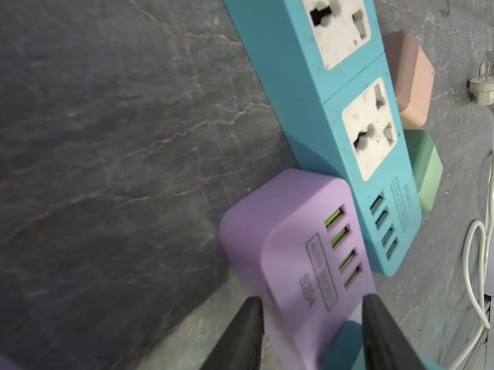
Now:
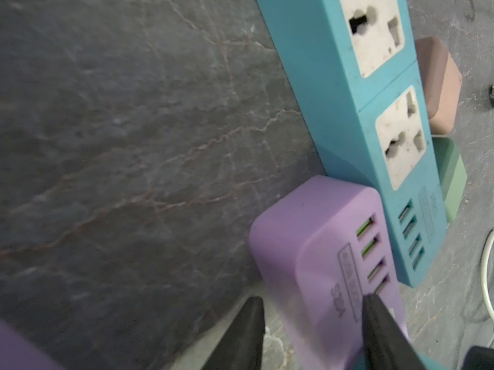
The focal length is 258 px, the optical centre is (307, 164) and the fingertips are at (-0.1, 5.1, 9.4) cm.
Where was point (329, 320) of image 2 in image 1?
[299, 310]
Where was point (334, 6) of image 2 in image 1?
out of view
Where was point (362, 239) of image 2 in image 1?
[331, 229]
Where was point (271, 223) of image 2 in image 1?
[240, 217]
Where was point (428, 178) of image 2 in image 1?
[401, 169]
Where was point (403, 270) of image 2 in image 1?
[376, 260]
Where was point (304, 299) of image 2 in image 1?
[271, 289]
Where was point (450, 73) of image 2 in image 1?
[422, 67]
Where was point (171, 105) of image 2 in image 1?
[131, 98]
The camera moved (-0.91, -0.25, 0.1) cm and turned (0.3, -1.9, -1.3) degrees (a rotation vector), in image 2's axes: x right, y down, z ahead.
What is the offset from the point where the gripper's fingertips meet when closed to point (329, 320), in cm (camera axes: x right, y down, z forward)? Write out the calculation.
Match in image 1: (299, 310)
Lens distortion: small
Without the rotation = (299, 310) rotated by (-0.3, 1.9, 1.3) degrees = (304, 312)
Parallax in x = 304 - 329 = -25 px
Pixels from centre = 304 - 307 = -3 px
Depth = (focal length × move right - pixels from centre × move ahead) / parallax = (258 × (-0.91) - (-3) × 0.1) / (-25) = (-234.78 - (-0.3)) / (-25) = -234.48 / (-25) = 9.4 cm
Right of the camera ≈ 0.8 cm
Down from the camera ≈ 5.3 cm
Offset = (right, down, depth) - fingertips = (0.8, 5.3, 9.4) - (-0.1, 5.1, 9.4) = (0.9, 0.2, 0.0) cm
Would the fingertips close on that exact spot? yes
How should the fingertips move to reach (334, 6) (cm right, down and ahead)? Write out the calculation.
Match in image 1: out of view, so can't triangulate
Estimated depth ≈ 8.3 cm
Right of the camera ≈ 0.9 cm
Down from the camera ≈ -4.7 cm
Offset = (right, down, depth) - fingertips = (0.9, -4.7, 8.3) - (-0.1, 5.1, 9.4) = (1.0, -9.8, -1.1) cm
Would the fingertips close on that exact spot? no
